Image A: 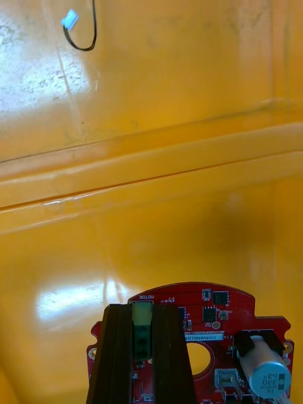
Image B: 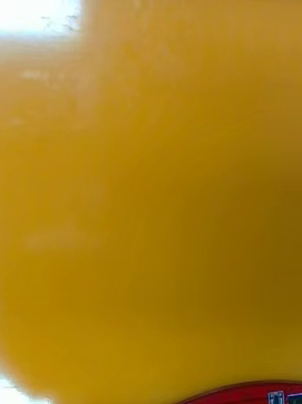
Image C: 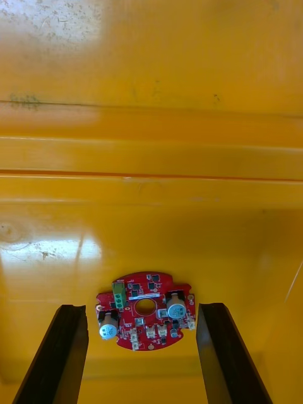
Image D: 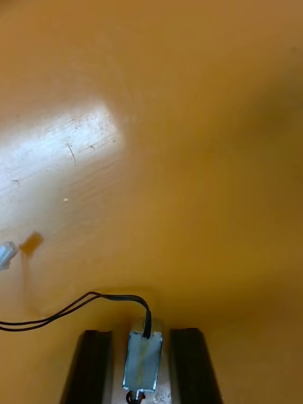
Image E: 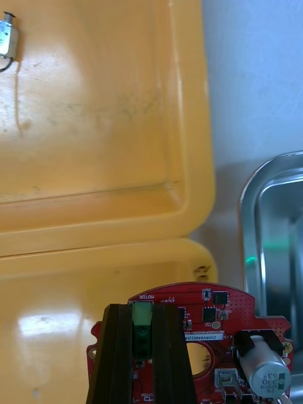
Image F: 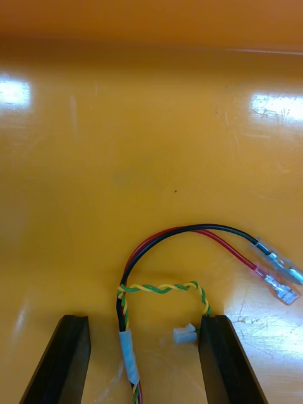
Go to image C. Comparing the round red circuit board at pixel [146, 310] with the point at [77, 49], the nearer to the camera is the point at [77, 49].
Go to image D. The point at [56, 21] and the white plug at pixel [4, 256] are 7.6 centimeters apart.
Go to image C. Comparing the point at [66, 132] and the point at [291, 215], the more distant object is the point at [291, 215].
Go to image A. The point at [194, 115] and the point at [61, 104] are 10.0 centimeters apart.
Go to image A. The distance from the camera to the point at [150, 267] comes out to 23.2 centimeters.
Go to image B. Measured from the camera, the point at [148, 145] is 8.8 centimeters away.
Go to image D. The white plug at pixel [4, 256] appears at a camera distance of 9.0 centimeters.
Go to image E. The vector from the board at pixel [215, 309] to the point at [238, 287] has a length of 11.7 centimeters.
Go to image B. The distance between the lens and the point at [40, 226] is 9.1 centimeters.
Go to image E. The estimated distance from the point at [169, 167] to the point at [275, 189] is 9.1 centimeters.
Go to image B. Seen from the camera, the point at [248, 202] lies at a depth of 9.1 centimeters.
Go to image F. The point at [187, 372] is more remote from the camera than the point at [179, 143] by 2.0 centimeters.
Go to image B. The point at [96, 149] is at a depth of 8.8 centimeters.
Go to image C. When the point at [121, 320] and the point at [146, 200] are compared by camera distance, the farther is the point at [121, 320].
